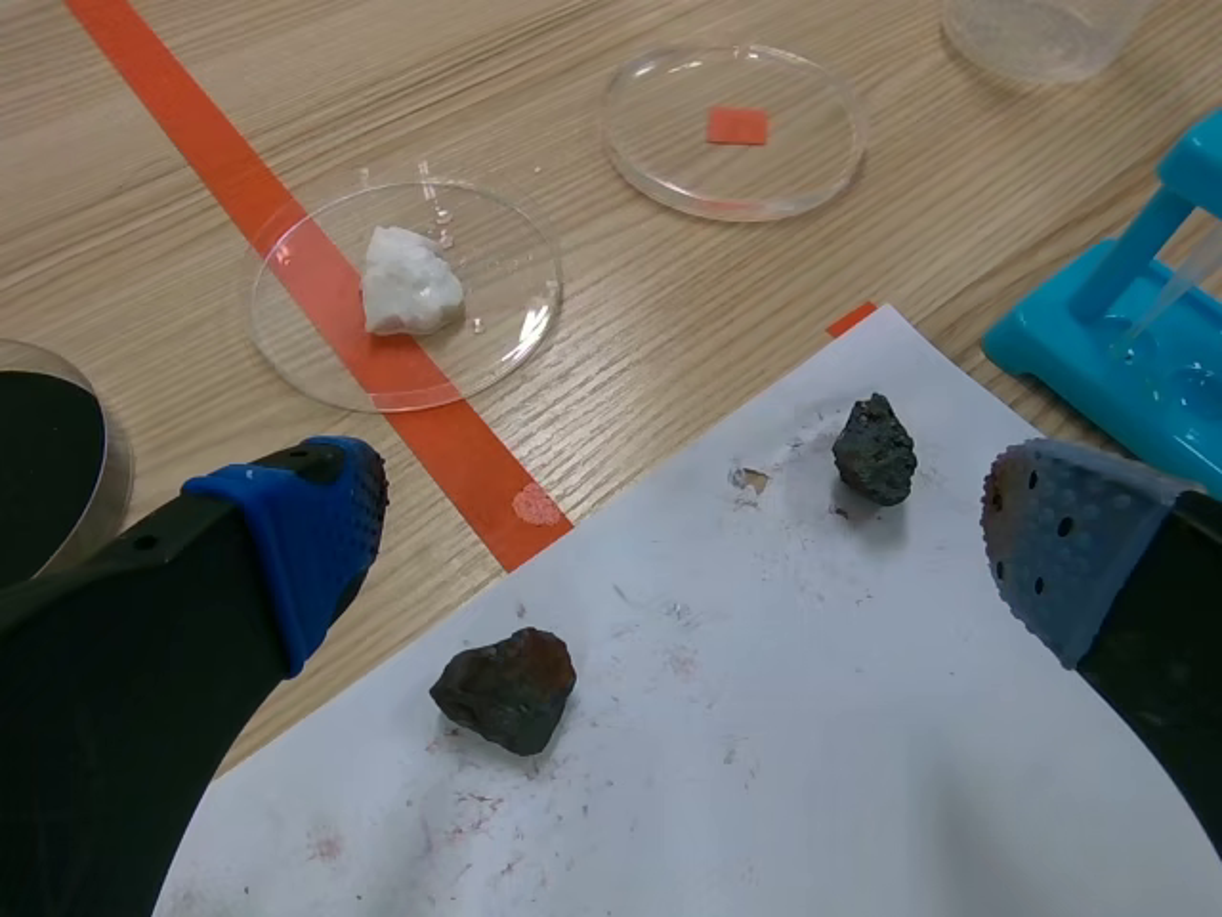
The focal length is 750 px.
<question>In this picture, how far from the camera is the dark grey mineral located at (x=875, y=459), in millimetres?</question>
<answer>178mm.</answer>
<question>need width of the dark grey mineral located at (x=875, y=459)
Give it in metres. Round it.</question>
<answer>0.02m.</answer>
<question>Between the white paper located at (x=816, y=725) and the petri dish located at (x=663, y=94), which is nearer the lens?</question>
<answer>The white paper.</answer>
